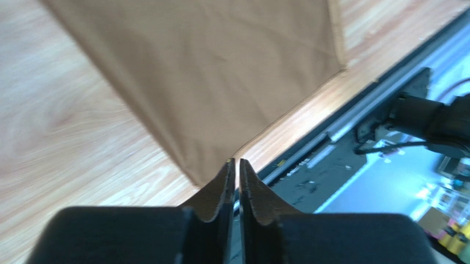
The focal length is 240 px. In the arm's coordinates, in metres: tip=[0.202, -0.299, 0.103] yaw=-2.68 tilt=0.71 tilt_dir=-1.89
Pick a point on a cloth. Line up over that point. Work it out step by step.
Cloth: at (213, 63)
Where the gripper would land: (184, 119)
Offset right in the picture ≈ 0.031 m
Offset up in the picture ≈ 0.051 m
Picture right, in the arm's axes = (cos(yaw), sin(yaw)) = (cos(-2.68), sin(-2.68)) = (-0.895, -0.445)
Picture up, in the arm's axes = (-sin(yaw), cos(yaw)) = (0.445, -0.895)
Move = offset right * picture right + offset up * picture up = 0.031 * (-0.895, -0.445) + 0.051 * (0.445, -0.895) = (-0.005, -0.059) m
Target = tip + move = (0.202, -0.299) + (-0.005, -0.059) = (0.197, -0.358) m
Length of the move = sqrt((-0.005)^2 + (-0.059)^2) = 0.059 m
Already lined up (within 0.02 m)? 0.059 >= 0.02, so no
